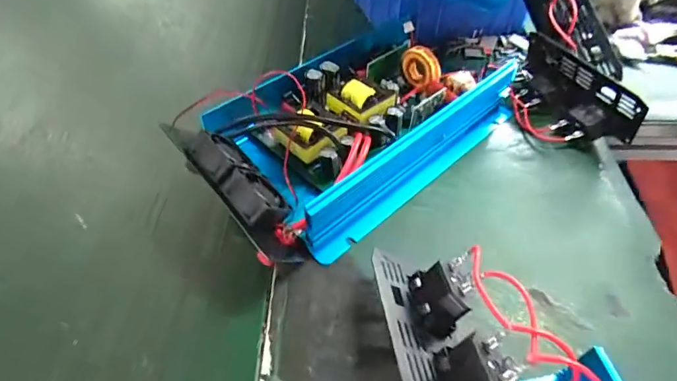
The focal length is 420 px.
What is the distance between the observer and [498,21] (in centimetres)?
48.9

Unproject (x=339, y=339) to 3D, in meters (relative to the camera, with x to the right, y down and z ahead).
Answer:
(0.001, 0.098, 0.278)

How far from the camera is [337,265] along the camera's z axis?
0.312 meters

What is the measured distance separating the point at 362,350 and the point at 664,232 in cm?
95.7

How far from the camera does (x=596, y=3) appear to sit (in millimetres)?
506

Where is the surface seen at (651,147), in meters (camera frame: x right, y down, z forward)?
(0.335, -0.046, 0.444)

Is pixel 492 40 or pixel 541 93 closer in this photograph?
pixel 541 93

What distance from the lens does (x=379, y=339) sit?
0.281 metres

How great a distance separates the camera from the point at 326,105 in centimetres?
37.8

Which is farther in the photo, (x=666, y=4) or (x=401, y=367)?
(x=666, y=4)

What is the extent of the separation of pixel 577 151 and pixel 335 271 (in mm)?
252

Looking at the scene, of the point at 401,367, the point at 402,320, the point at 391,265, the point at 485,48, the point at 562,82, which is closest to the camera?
the point at 401,367

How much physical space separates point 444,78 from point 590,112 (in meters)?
0.136

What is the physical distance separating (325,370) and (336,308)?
4.1cm

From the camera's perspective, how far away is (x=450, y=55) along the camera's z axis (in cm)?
49.8

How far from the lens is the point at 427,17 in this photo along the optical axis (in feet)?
1.559

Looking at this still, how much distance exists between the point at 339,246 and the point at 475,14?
1.071ft

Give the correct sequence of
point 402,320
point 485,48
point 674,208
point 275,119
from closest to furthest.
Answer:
point 402,320 < point 275,119 < point 485,48 < point 674,208

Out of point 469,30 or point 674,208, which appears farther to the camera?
point 674,208

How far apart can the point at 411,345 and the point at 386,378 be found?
0.045 meters

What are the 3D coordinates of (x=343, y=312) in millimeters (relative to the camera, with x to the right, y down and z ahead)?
(3, 84, 288)

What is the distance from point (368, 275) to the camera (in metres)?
0.308

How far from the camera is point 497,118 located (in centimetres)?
42.2
